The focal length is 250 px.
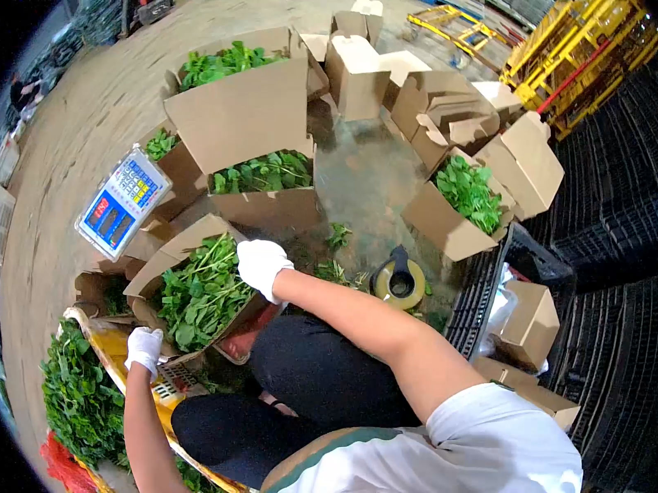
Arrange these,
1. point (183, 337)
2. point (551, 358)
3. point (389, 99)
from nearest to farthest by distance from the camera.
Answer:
point (183, 337)
point (551, 358)
point (389, 99)

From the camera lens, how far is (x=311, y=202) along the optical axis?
0.801 metres

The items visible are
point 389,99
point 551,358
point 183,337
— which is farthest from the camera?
point 389,99

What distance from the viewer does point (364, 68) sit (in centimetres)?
65.3

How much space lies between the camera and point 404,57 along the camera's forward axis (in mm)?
773

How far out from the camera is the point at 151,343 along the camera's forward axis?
312 millimetres

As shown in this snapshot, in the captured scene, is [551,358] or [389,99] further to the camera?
[389,99]

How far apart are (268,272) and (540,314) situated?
0.653m

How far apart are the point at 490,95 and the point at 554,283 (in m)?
0.714

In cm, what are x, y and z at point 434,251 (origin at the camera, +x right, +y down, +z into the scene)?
(34.7, 1.6, 78.2)

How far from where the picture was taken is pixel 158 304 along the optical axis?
47.2cm

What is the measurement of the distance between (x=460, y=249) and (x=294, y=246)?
0.511 metres

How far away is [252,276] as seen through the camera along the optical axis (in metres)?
0.368

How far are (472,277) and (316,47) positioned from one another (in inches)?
43.44

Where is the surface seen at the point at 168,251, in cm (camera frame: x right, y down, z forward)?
(-31.0, 0.9, 41.4)

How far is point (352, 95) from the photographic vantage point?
2.442 ft

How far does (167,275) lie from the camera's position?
1.325ft

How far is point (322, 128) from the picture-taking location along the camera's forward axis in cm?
85.9

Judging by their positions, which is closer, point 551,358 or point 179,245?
point 179,245

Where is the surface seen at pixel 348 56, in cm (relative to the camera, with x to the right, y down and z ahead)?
(5.0, -63.0, 66.0)

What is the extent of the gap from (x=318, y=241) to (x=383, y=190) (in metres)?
0.285

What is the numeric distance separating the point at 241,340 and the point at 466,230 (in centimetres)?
67.9
